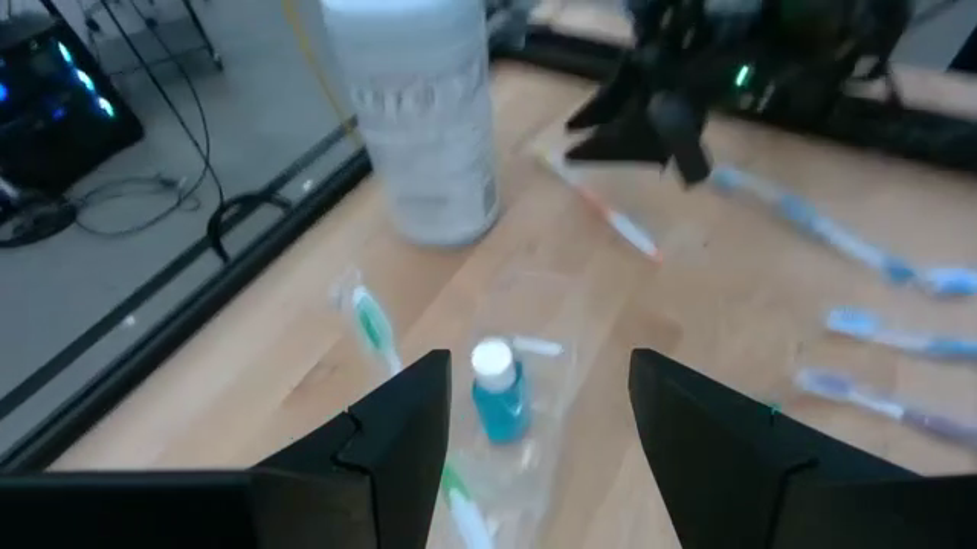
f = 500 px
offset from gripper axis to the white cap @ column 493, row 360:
1.0 centimeters to the left and 7.9 centimeters down
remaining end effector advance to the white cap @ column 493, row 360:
14.2 centimeters
